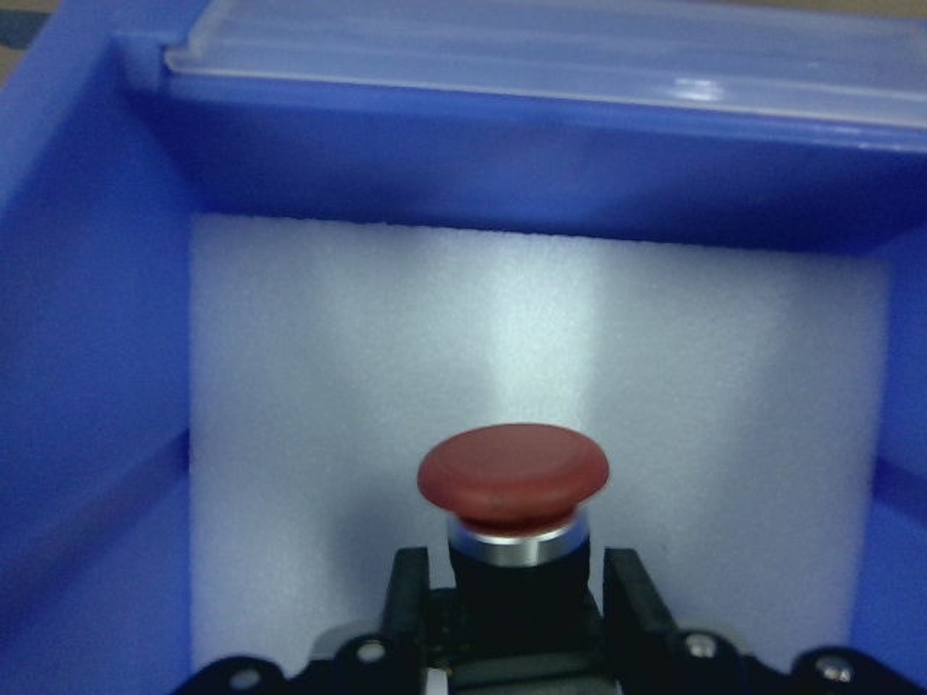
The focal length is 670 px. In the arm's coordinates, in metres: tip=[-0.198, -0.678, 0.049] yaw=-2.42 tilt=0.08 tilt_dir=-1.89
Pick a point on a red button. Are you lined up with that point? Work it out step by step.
Red button: at (513, 478)
Where the gripper would land: (516, 589)
Gap right in the picture ~ -0.002 m
Gap up in the picture ~ 0.032 m
Picture right, in the arm's axes = (cos(yaw), sin(yaw)) = (cos(-2.42), sin(-2.42)) = (-0.751, -0.661)
Picture up, in the arm's axes = (-sin(yaw), cos(yaw)) = (0.661, -0.751)
Move = gap right * picture right + gap up * picture up = -0.002 * (-0.751, -0.661) + 0.032 * (0.661, -0.751) = (0.023, -0.023) m
New position = tip + move = (-0.198, -0.678) + (0.023, -0.023) = (-0.175, -0.701) m
Distance to move = sqrt(0.023**2 + (-0.023)**2) = 0.033 m
Lined up (within 0.02 m)? 0.033 >= 0.02, so no
